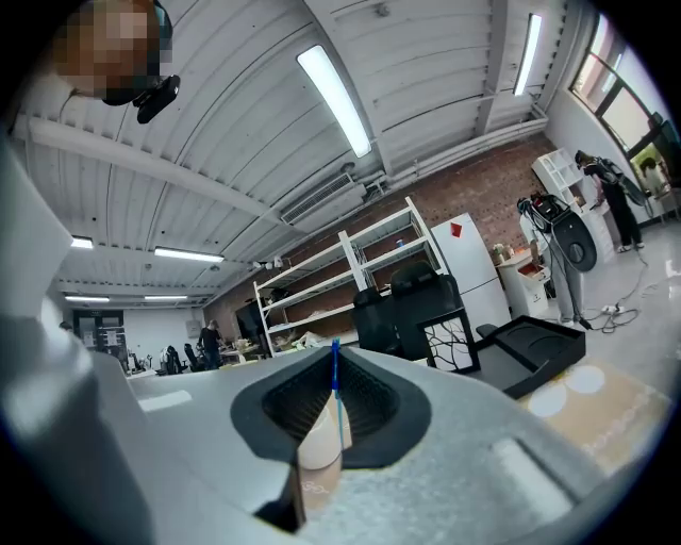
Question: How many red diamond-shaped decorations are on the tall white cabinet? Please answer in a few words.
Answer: One decoration

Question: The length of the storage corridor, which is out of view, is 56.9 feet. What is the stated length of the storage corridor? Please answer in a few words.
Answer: 56.9 feet

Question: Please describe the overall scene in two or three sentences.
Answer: The photo is a wide-angle view of an indoor workspace with a white ribbed ceiling and long light fixtures. Metal shelving and a white refrigerator-like cabinet stand along the far wall, with black chairs in front of them. Several people are present around the room, and part of a grey gripper fills the foreground.

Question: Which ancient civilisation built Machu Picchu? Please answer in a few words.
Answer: The Inca civilisation

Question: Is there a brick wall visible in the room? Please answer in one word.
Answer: Yes

Question: Depth reading at the thin shaft @ x=334, y=372? I need it in m.
Answer: 0.09 m

Question: What's the distance to the spot at pixel x=303, y=274 from the camera position? I need it in m.
Answer: 2.93 m

